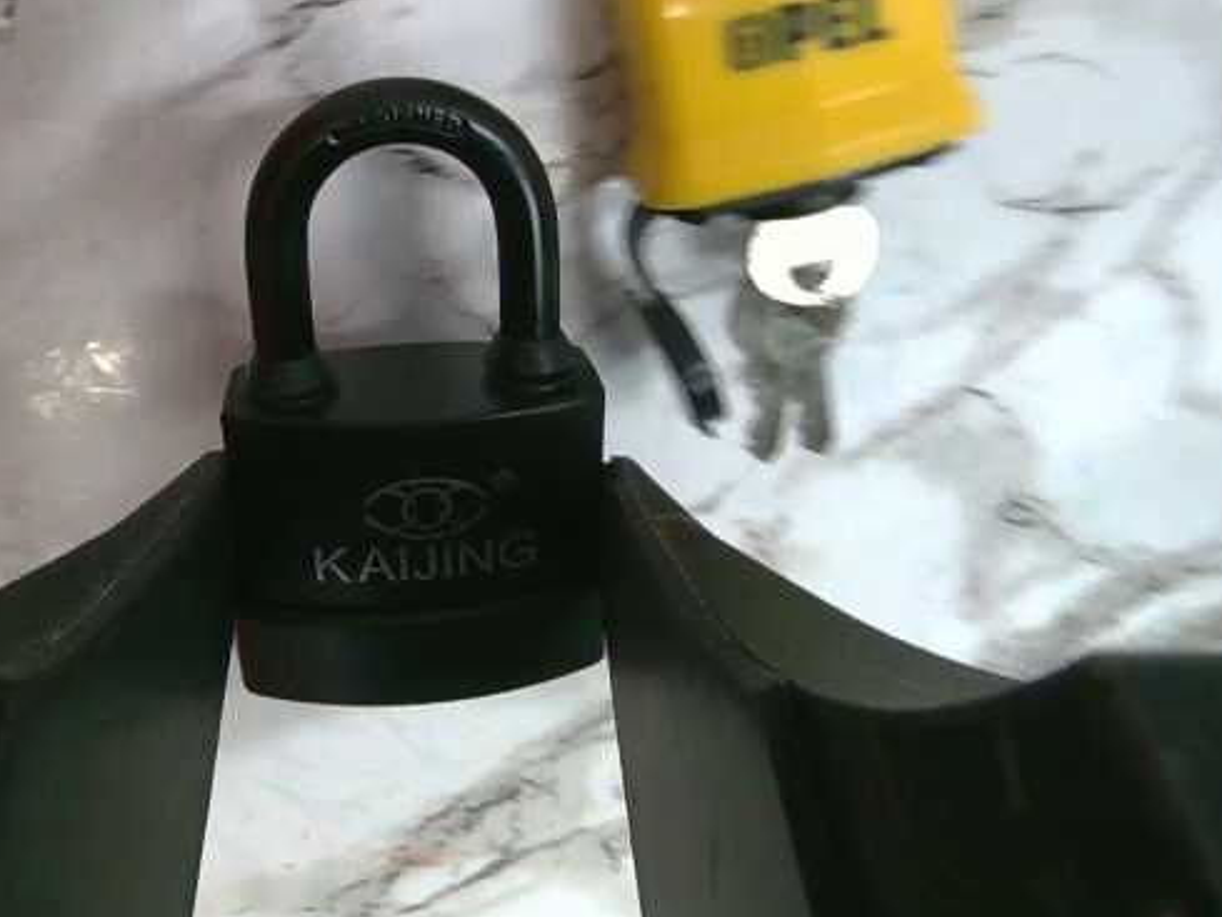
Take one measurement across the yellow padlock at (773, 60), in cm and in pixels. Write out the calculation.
Real size: about 4.5 cm
Edges: (630, 96), (952, 16)
Size in the image = sqrt((952 - 630)^2 + (96 - 16)^2) = 332 px
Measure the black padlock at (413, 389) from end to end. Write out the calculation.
Real size: about 8.4 cm
Edges: (413, 81), (413, 703)
Size in the image = 703 - 81 = 622 px
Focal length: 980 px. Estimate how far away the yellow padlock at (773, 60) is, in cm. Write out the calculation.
Distance from the camera = focal length * real size / size in the image = 980 * 4.5 / 332 = 13.3 cm
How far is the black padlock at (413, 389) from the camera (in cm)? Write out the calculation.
Distance from the camera = focal length * real size / size in the image = 980 * 8.4 / 622 = 13.2 cm
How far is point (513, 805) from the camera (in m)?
0.221
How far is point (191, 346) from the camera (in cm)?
16.3
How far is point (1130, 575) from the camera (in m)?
0.226
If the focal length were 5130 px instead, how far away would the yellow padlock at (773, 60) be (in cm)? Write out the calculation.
Distance from the camera = focal length * real size / size in the image = 5130 * 4.5 / 332 = 69.5 cm
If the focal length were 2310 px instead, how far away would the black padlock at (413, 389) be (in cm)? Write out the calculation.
Distance from the camera = focal length * real size / size in the image = 2310 * 8.4 / 622 = 31.2 cm
